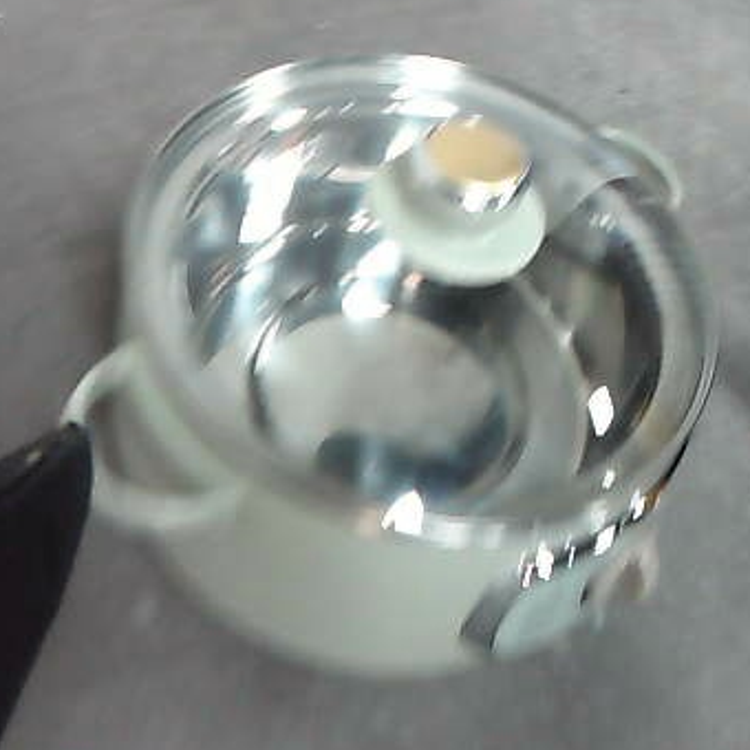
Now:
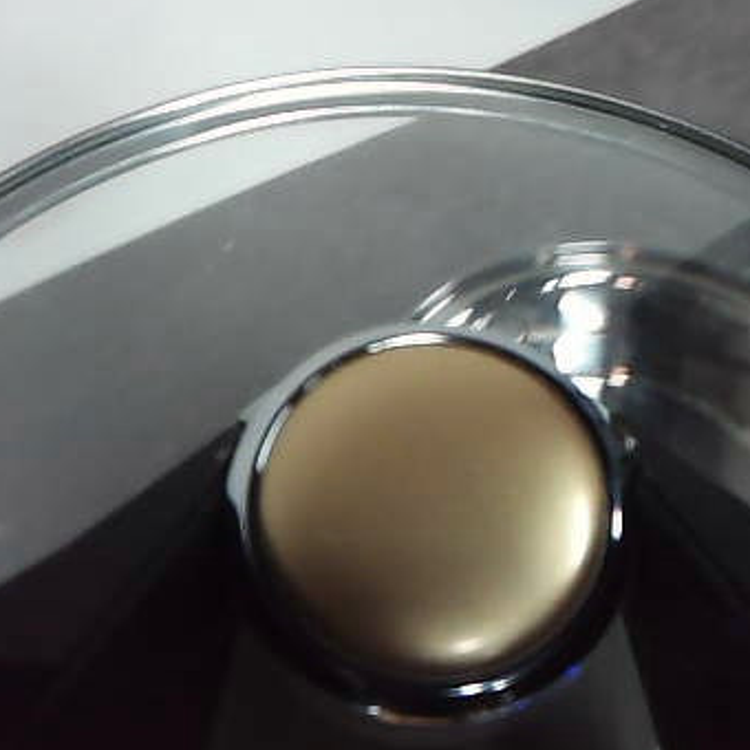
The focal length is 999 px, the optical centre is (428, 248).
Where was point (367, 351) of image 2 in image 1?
moved
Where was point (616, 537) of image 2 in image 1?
on the gripper
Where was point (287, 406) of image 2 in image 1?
moved
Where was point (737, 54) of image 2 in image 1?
out of view
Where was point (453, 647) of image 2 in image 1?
moved
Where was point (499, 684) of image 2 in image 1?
moved
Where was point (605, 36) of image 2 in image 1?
out of view
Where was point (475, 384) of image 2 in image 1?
moved
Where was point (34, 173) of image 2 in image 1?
out of view
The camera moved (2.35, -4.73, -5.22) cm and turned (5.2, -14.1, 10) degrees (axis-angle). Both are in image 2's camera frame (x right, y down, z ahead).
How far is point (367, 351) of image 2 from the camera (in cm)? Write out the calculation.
Same point in image 1: it moved, so can't triangulate
Depth by eye: about 10.9 cm
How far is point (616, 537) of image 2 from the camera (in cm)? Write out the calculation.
Same point in image 1: it moves with the camera, so can't triangulate
Depth by eye: about 9.5 cm
